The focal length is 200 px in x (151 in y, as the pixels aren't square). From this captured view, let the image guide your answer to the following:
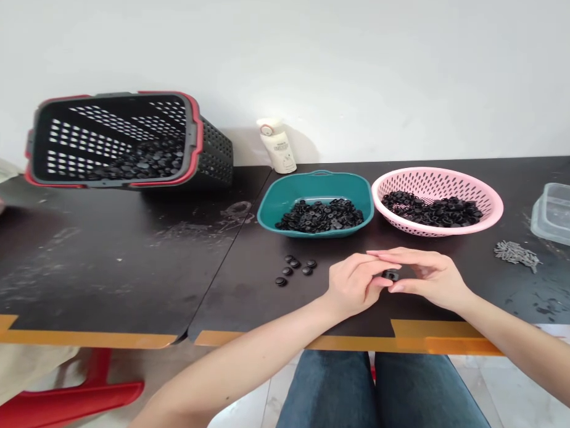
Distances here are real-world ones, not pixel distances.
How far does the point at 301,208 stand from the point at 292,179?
91 mm

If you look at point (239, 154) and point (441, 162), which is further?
point (239, 154)

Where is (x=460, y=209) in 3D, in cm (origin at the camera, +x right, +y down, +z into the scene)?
(34.7, -1.3, 31.7)

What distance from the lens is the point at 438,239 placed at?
1.058 ft

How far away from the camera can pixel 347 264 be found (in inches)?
8.11

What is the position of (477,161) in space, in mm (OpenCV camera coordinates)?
(532, -198, 433)

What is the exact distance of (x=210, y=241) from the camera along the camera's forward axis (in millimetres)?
473

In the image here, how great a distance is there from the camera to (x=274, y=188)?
43.5 cm

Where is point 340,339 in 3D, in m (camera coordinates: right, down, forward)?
(0.076, 0.233, 0.259)

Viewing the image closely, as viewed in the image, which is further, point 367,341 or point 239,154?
point 239,154

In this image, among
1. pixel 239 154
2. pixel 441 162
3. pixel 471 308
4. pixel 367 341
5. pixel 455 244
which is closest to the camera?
pixel 471 308

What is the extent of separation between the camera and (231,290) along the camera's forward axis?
0.371 m

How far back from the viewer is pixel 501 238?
288mm

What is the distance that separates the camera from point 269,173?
2.097 ft

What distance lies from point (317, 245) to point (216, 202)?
12.46 inches

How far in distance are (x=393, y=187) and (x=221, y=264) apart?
428 millimetres

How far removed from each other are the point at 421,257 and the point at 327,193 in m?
0.311

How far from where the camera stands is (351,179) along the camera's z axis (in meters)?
0.412

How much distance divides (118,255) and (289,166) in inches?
18.69

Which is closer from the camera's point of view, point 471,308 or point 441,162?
point 471,308

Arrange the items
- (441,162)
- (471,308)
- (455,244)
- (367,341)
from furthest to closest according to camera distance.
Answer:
(441,162) → (455,244) → (367,341) → (471,308)

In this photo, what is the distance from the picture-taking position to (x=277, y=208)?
17.28 inches

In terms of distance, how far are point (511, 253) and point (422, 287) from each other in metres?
0.274
